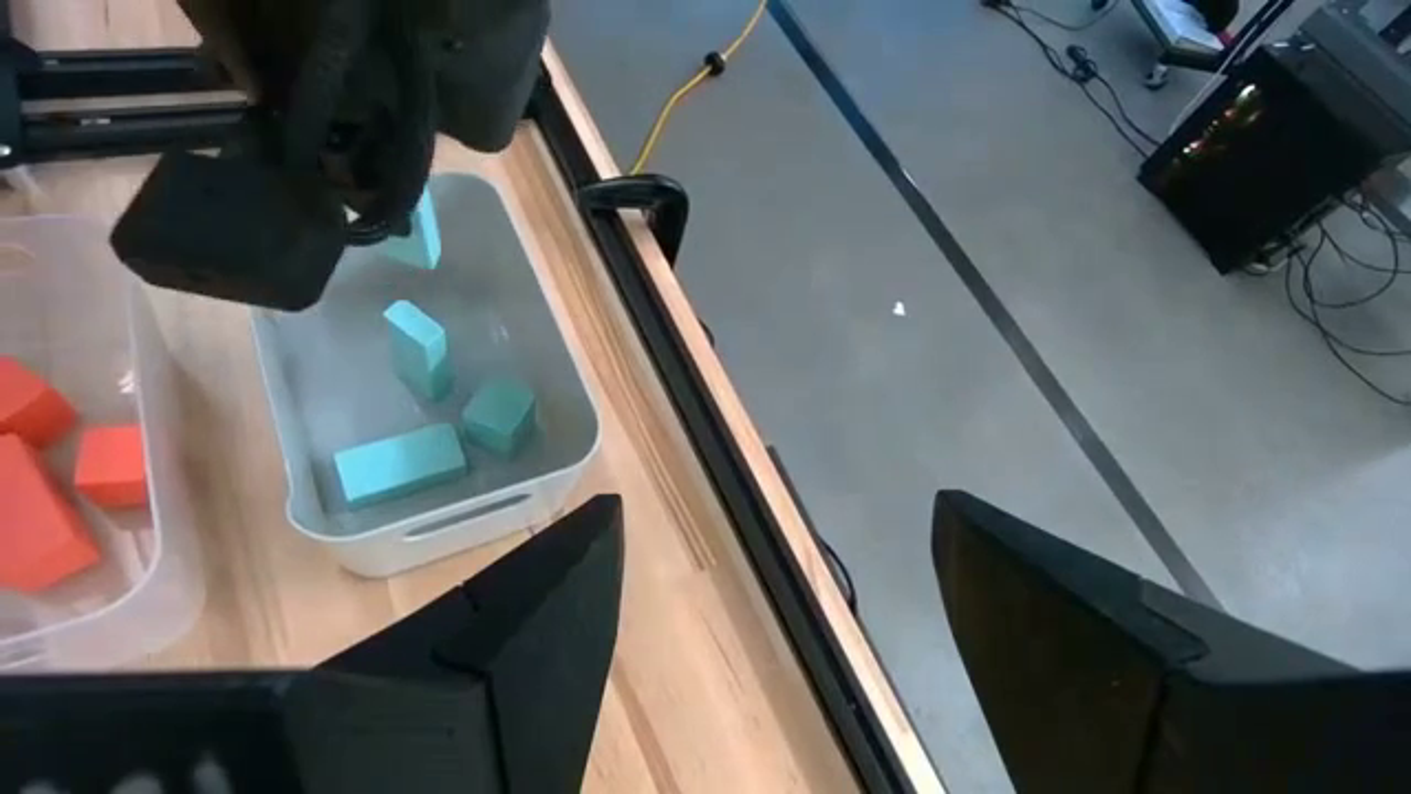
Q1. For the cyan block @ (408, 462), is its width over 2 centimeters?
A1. Yes.

